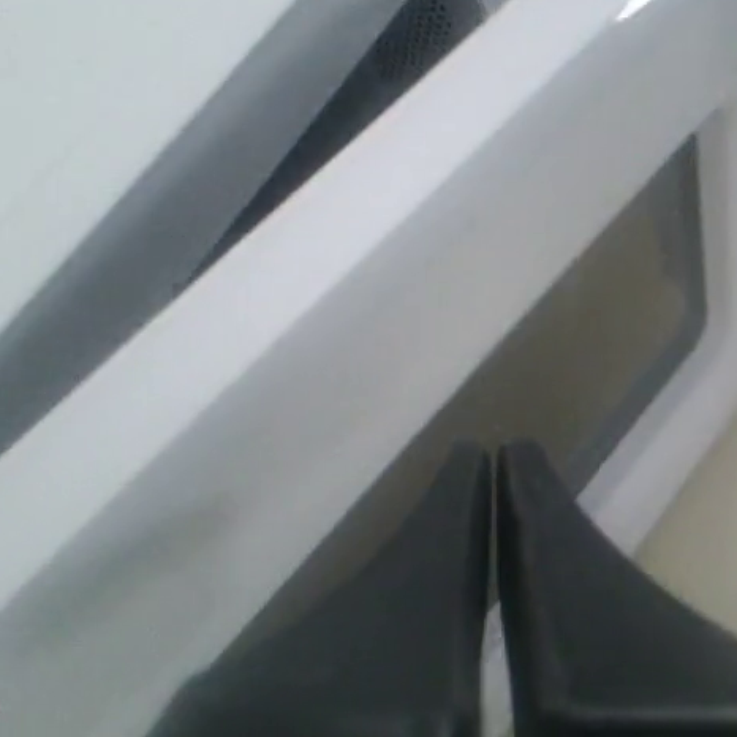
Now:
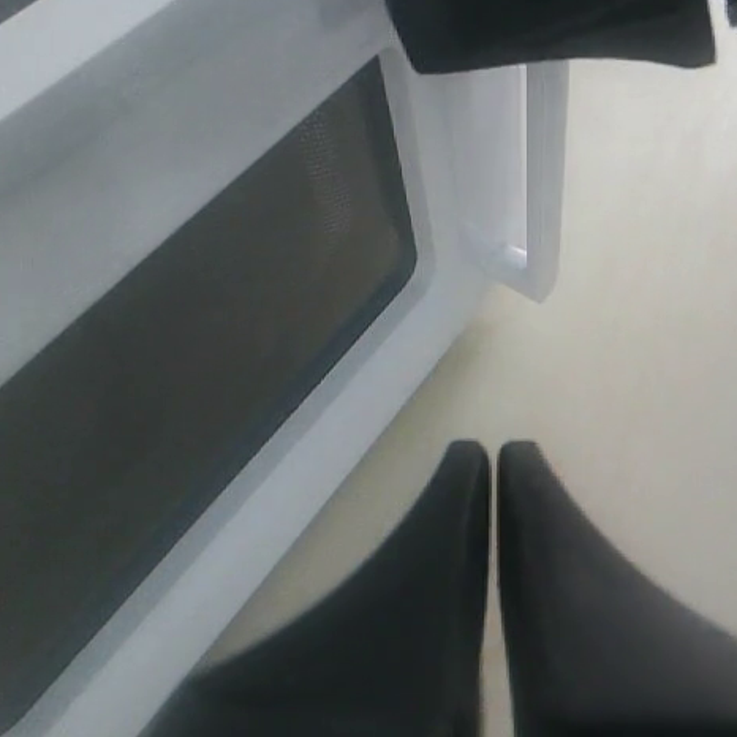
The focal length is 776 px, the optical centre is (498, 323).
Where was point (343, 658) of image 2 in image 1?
on the gripper
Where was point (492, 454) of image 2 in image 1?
on the gripper
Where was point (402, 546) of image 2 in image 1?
on the gripper
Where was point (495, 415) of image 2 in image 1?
out of view
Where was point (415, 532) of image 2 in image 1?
on the gripper
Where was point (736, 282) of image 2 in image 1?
out of view
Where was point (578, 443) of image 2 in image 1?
out of view
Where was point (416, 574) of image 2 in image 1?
on the gripper
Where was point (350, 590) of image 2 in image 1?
on the gripper
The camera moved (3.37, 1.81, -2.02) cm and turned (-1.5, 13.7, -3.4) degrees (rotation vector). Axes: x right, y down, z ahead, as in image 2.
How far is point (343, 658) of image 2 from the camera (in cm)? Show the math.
Match in image 1: it moves with the camera, so can't triangulate
Estimated depth ≈ 6.0 cm
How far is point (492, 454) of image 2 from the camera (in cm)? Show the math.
Match in image 1: it moves with the camera, so can't triangulate
Estimated depth ≈ 10.9 cm
